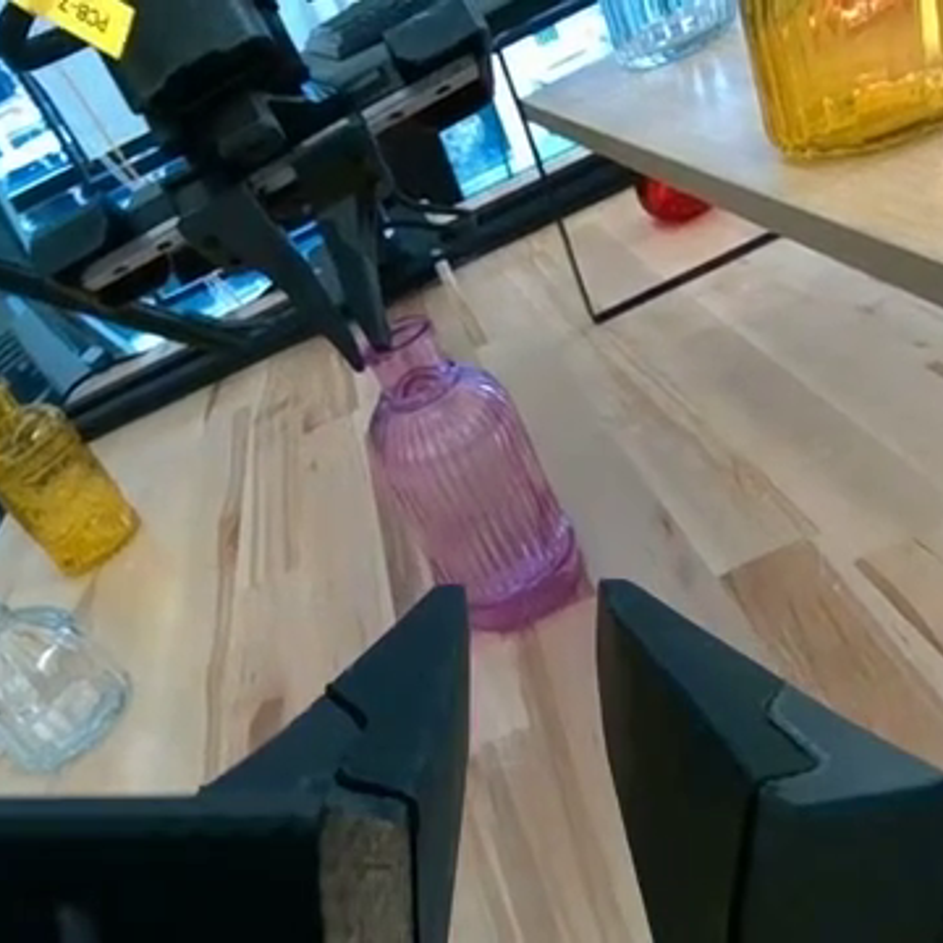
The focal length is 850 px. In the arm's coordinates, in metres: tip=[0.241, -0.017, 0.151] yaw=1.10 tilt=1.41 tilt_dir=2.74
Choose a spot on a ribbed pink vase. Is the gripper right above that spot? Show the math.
Ribbed pink vase: at (457, 472)
Going straight down, the gripper lands: below the picture
Offset right in the picture ≈ -0.043 m
Offset up in the picture ≈ 0.180 m
Picture right, in the arm's axes = (cos(yaw), sin(yaw)) = (cos(1.10), sin(1.10)) = (0.454, 0.891)
Picture up, in the arm's axes = (-sin(yaw), cos(yaw)) = (-0.891, 0.454)
Move = offset right * picture right + offset up * picture up = -0.043 * (0.454, 0.891) + 0.180 * (-0.891, 0.454) = (-0.180, 0.043) m
Goal = tip + move = (0.241, -0.017) + (-0.180, 0.043) = (0.061, 0.026) m
Distance to move = sqrt((-0.180)^2 + 0.043^2) = 0.185 m
Lined up (within 0.02 m)? 0.185 >= 0.02, so no
